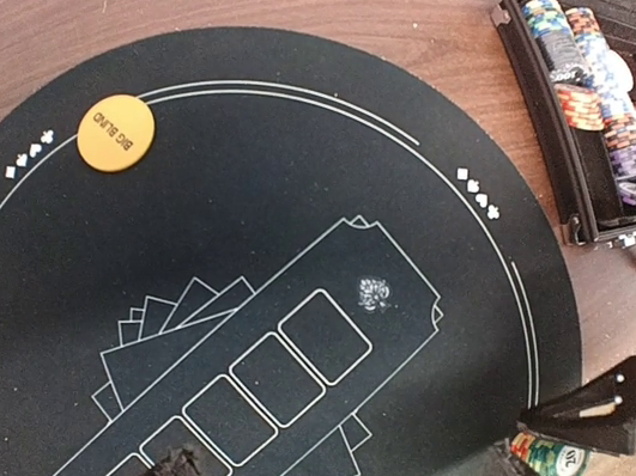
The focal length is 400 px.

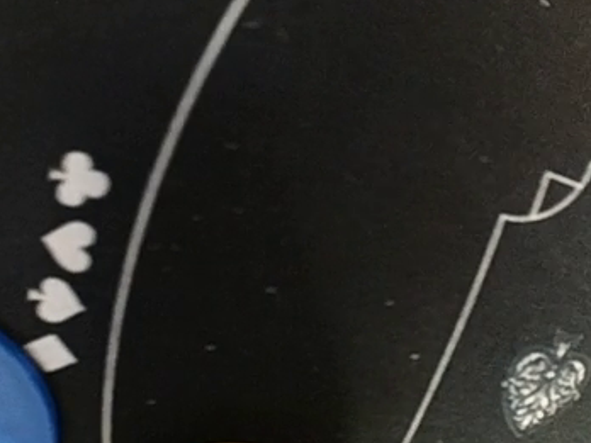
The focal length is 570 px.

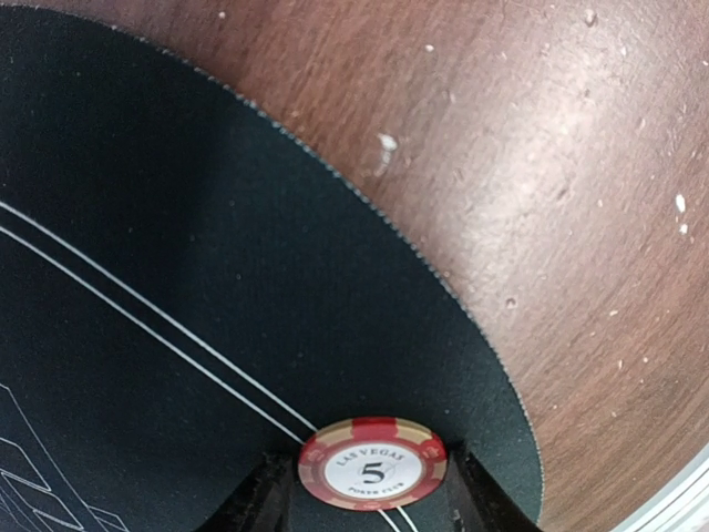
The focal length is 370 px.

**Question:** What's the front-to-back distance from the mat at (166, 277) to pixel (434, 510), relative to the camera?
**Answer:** Approx. 1.4 inches.

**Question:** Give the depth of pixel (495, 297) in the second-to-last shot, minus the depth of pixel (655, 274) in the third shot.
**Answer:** 1.0 inches.

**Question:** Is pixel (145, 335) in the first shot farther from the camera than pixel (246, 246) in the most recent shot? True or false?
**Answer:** True.

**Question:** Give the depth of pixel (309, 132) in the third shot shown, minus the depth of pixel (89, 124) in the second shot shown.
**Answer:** -0.9 inches.

